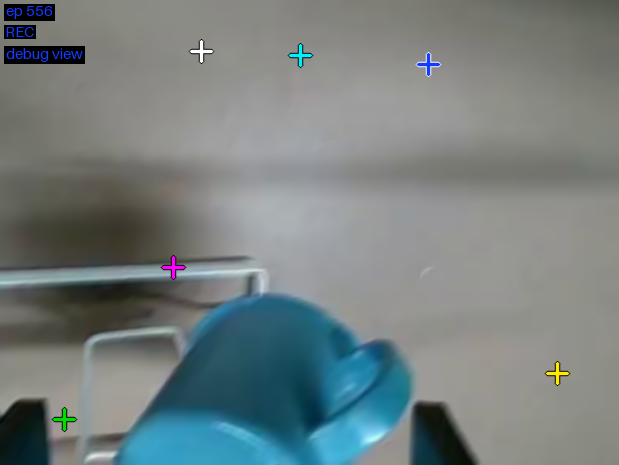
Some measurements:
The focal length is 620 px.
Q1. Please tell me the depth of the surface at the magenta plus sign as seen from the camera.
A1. Around 12.0 in.

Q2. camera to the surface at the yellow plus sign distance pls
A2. 17.1 in.

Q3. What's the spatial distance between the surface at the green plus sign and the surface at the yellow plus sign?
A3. That's roughly 12.5 in.

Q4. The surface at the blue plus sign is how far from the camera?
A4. It's roughly 13.0 in from the lens.

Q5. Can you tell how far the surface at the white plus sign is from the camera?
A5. I'd estimate 11.1 in.

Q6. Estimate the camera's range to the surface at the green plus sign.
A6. I'd estimate 12.1 in.

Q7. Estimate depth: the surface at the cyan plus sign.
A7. That's 11.9 in.

